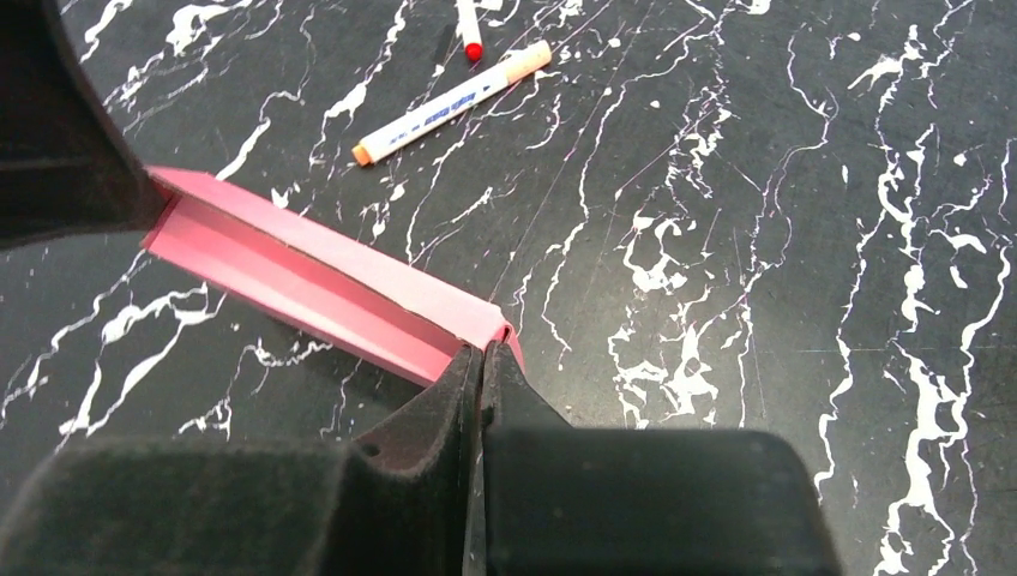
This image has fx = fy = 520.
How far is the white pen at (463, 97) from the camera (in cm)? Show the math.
Real span ≈ 12.3 cm
Edges: (355, 158), (549, 49)
Apparent span = sqrt((549 - 355)^2 + (158 - 49)^2) = 223 px
Depth = focal length * real span / apparent span = 520 * 12.3 / 223 = 28.7 cm
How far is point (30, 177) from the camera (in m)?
0.128
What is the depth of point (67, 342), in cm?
24.5
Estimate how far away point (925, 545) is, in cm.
20.1
